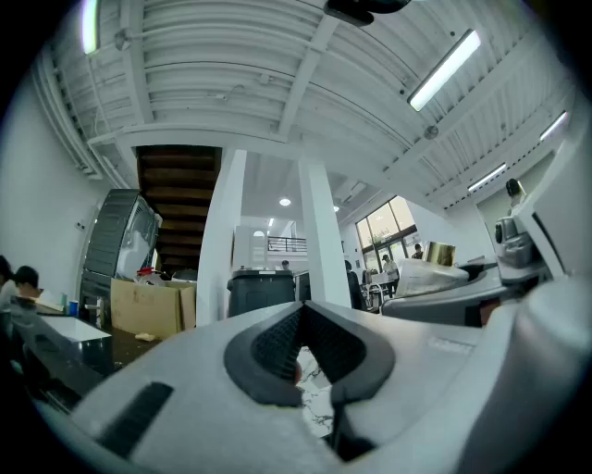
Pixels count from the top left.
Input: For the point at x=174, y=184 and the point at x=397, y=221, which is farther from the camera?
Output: the point at x=397, y=221
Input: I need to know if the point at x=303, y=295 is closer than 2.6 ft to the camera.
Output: no
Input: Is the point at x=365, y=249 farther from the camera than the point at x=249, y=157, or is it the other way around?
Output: the point at x=365, y=249
